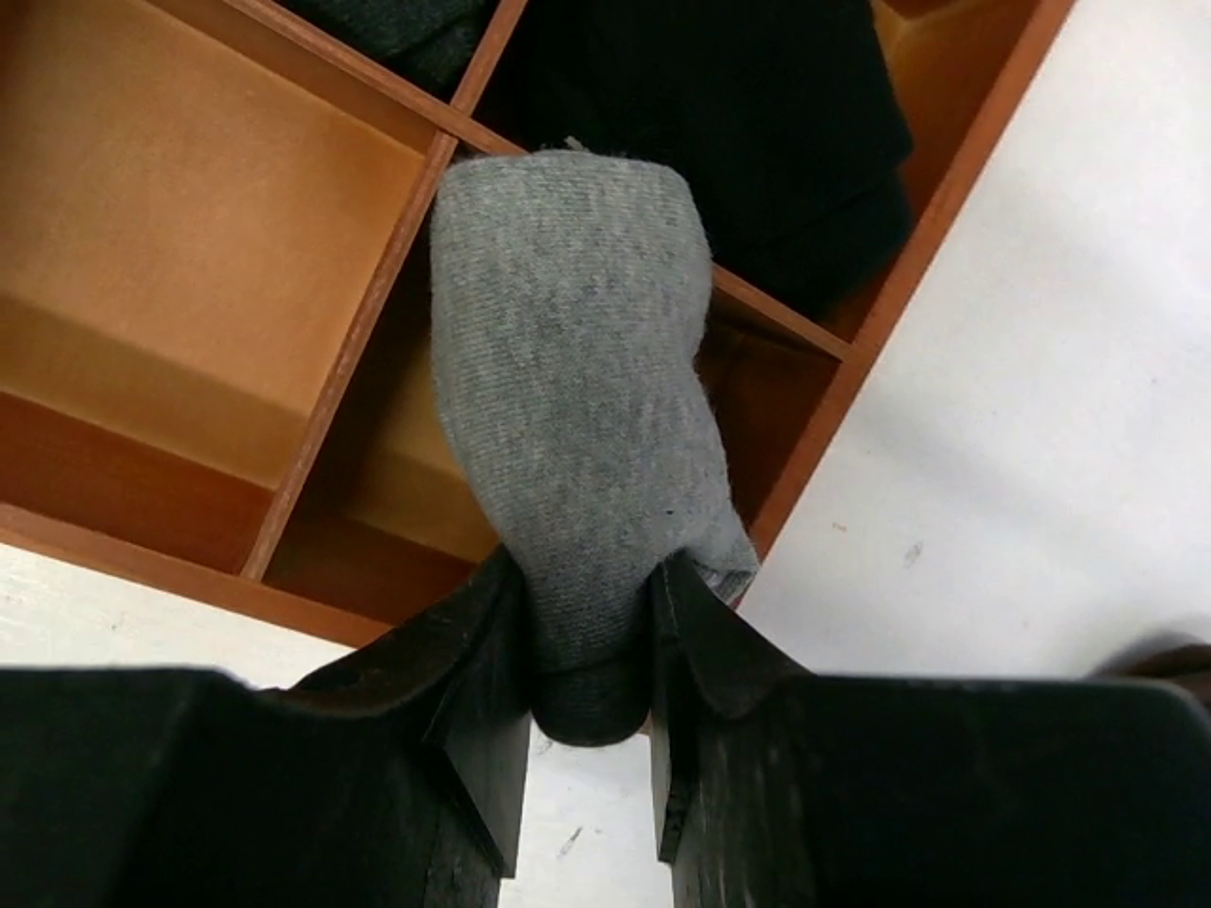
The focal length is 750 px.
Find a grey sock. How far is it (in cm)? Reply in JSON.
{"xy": [570, 254], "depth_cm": 11.1}
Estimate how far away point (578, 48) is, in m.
0.128
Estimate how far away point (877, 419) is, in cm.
20.6
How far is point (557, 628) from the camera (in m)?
0.121
